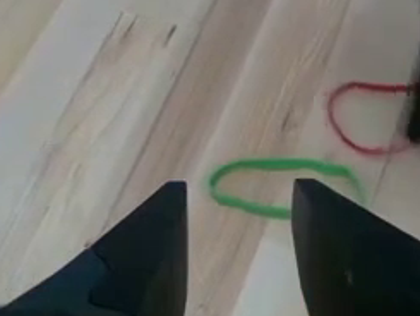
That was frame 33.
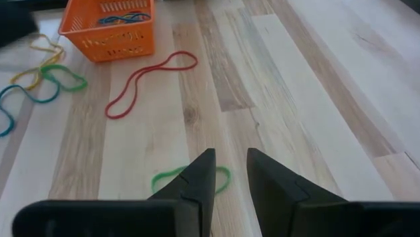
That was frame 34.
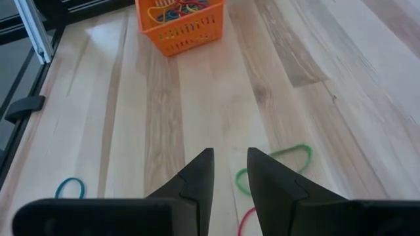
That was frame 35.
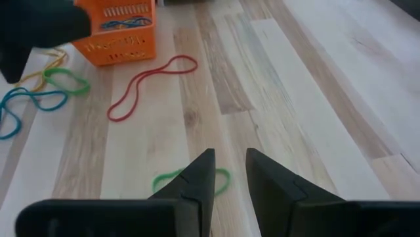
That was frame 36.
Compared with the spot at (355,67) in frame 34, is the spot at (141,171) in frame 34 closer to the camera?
yes

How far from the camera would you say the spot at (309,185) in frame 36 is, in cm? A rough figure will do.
7 cm

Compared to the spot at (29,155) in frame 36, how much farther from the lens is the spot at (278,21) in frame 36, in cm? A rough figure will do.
13 cm

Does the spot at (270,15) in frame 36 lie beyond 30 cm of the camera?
yes

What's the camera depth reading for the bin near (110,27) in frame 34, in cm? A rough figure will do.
25 cm

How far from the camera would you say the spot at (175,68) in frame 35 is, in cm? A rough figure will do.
30 cm

